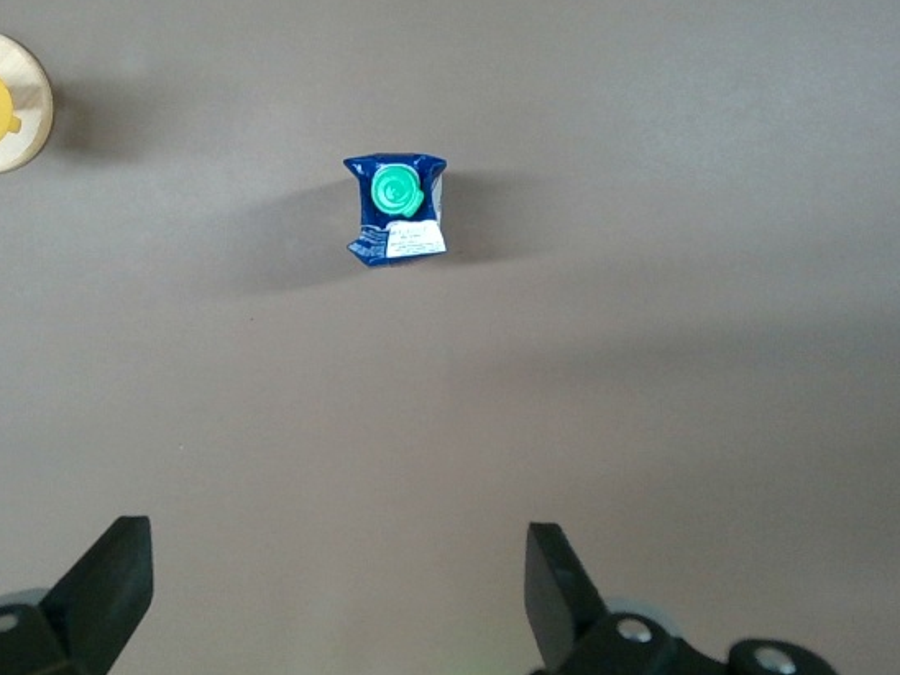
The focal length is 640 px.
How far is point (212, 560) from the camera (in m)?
0.674
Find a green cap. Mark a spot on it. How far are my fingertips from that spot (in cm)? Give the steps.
Where the fingertips would meet: at (339, 558), depth ≈ 16.4 cm
Green cap: at (398, 194), depth ≈ 41.2 cm
Forward = object depth - fingertip depth = 41.2 - 16.4 = 24.8 cm
Right of the fingertips ≈ 2.2 cm
Down from the fingertips ≈ -14.2 cm
Straight-line distance = √(forward² + right² + down²) = √(24.8² + 2.2² + (-14.2)²) = 28.7 cm
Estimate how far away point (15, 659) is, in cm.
9.5
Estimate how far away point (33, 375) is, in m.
0.648
